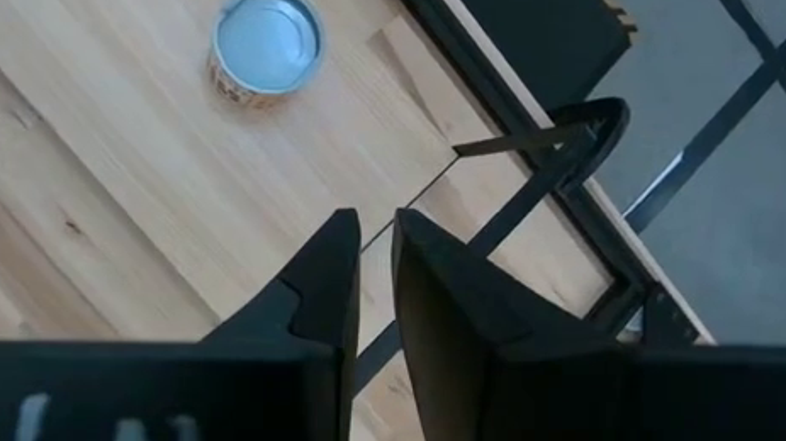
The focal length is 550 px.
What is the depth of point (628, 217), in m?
1.483
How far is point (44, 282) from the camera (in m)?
0.362
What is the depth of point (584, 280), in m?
0.470
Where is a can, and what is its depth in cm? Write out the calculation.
Location: (267, 46)
Opposite edges: (216, 24), (313, 72)
Size in the image = sqrt((313 - 216)**2 + (72 - 24)**2) = 108 px
Physical size ~ 6.2 cm
Distance from the camera = focal length * physical size / size in the image = 550 * 6.2 / 108 = 31.6 cm
